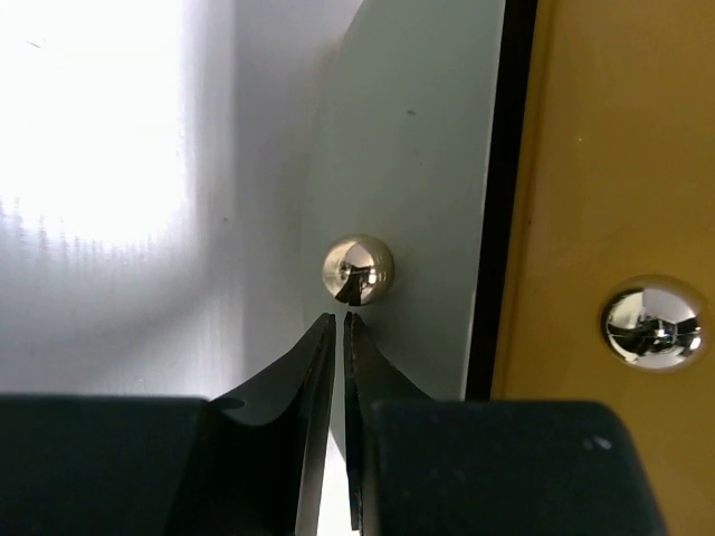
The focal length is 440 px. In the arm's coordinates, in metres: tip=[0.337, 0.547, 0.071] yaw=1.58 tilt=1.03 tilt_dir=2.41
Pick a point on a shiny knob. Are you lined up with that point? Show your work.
Shiny knob: pixel (358, 270)
Going straight down, the gripper lands at: (253, 297)
Gap right in the picture ≈ -0.007 m (measured in the arm's xy plane; from this camera angle, the point appears right of the landing spot)
Gap up in the picture ≈ 0.021 m
Picture right, in the arm's axes = (cos(yaw), sin(yaw)) = (cos(1.58), sin(1.58)) = (-0.009, 1.000)
Picture up, in the arm's axes = (-sin(yaw), cos(yaw)) = (-1.000, -0.009)
Move = gap right × picture right + gap up × picture up = -0.007 × (-0.009, 1.000) + 0.021 × (-1.000, -0.009) = (-0.021, -0.007) m
Target = tip + move = (0.337, 0.547) + (-0.021, -0.007) = (0.316, 0.540) m
Distance to move = √((-0.021)² + (-0.007)²) = 0.022 m
Lined up (within 0.02 m)? 0.022 ≥ 0.02, so no
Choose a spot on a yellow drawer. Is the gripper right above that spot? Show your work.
Yellow drawer: pixel (603, 168)
Going straight down, the gripper lands at: (253, 297)
Gap right in the picture ≈ 0.013 m
Gap up in the picture ≈ 0.051 m
Picture right, in the arm's axes = (cos(yaw), sin(yaw)) = (cos(1.58), sin(1.58)) = (-0.009, 1.000)
Picture up, in the arm's axes = (-sin(yaw), cos(yaw)) = (-1.000, -0.009)
Move = gap right × picture right + gap up × picture up = 0.013 × (-0.009, 1.000) + 0.051 × (-1.000, -0.009) = (-0.051, 0.013) m
Target = tip + move = (0.337, 0.547) + (-0.051, 0.013) = (0.286, 0.560) m
Distance to move = √((-0.051)² + 0.013²) = 0.053 m
Lined up (within 0.02 m)? 0.053 ≥ 0.02, so no
